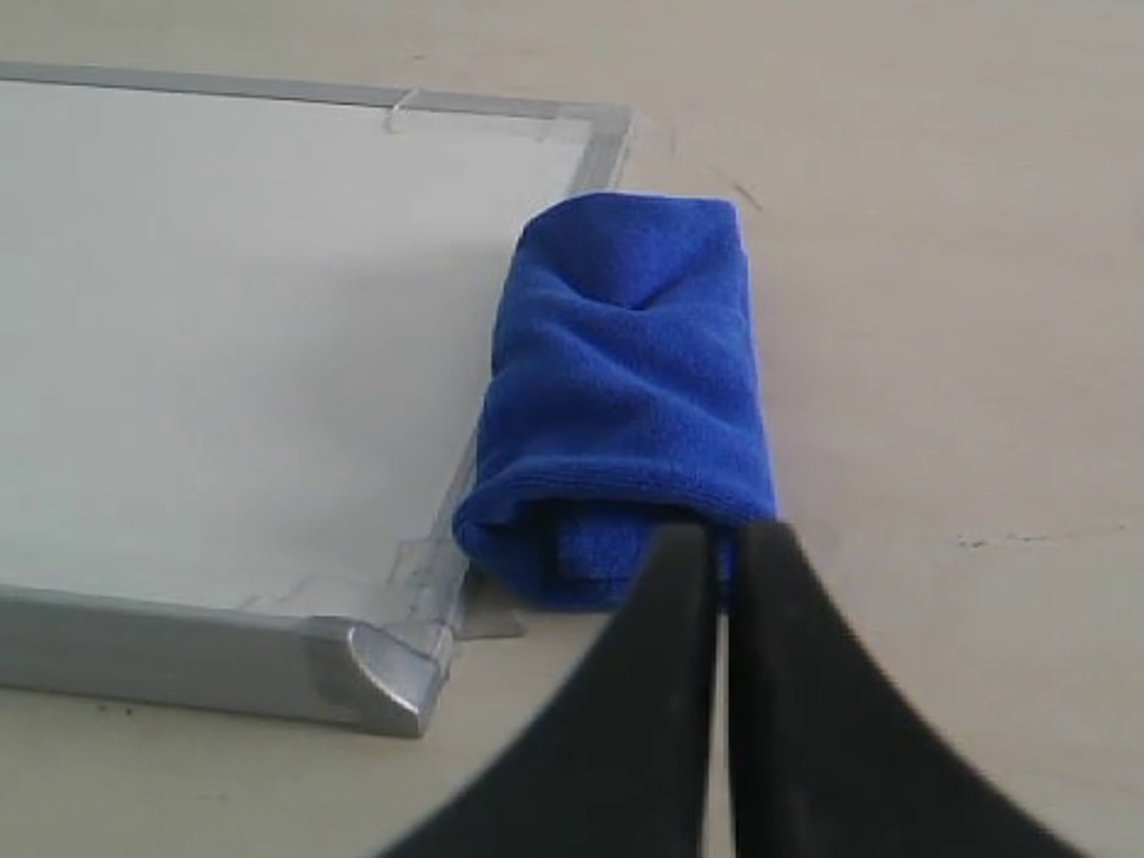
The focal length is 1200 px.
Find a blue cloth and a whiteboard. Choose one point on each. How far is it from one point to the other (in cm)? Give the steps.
Blue cloth: pixel (622, 431), depth: about 30.2 cm
Whiteboard: pixel (231, 284), depth: about 43.2 cm
Gap across the image: about 15.6 cm
Depth gap = 43.2 - 30.2 = 13.0 cm
Straight-line distance = sqrt(gap across the image^2 + depth gap^2) = sqrt(15.6^2 + 13.0^2) = 20.3 cm
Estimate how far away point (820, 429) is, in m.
0.38
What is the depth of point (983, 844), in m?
0.07
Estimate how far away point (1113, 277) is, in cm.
44.2
